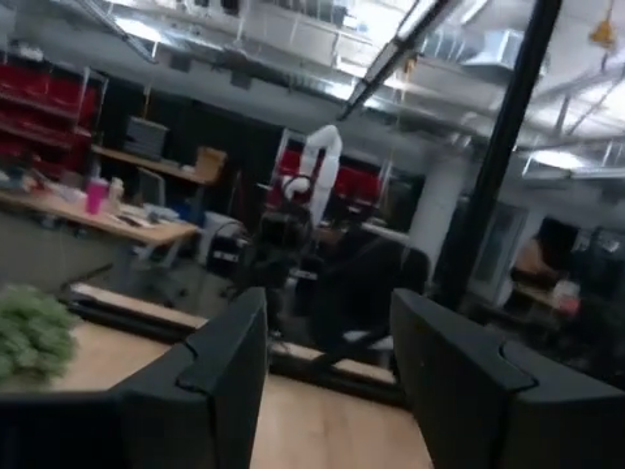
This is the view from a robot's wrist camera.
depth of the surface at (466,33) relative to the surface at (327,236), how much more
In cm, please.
90 cm
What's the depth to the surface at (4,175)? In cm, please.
198 cm
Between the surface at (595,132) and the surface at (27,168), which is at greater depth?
the surface at (595,132)
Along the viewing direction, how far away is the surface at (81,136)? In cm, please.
416 cm
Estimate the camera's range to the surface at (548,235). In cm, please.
456 cm
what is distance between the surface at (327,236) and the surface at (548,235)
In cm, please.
329 cm
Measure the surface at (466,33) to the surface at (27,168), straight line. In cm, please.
309 cm
